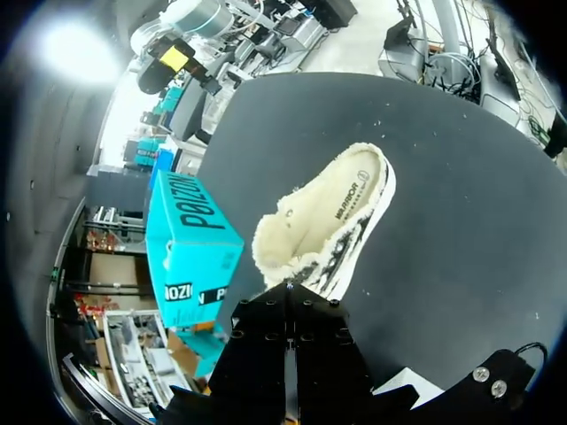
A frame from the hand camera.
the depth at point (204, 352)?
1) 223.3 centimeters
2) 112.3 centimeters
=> 2) 112.3 centimeters
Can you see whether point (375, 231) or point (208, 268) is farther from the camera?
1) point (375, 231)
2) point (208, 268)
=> 2) point (208, 268)
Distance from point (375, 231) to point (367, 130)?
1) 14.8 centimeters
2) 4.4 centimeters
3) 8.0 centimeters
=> 1) 14.8 centimeters
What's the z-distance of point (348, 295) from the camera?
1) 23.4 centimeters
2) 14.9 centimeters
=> 1) 23.4 centimeters
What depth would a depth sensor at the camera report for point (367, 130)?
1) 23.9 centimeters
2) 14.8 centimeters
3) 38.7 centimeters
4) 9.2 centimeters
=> 1) 23.9 centimeters
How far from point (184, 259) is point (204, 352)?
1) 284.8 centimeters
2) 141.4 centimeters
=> 2) 141.4 centimeters
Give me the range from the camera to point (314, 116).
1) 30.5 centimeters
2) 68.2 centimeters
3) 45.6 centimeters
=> 1) 30.5 centimeters
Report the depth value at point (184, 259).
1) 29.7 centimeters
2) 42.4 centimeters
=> 1) 29.7 centimeters
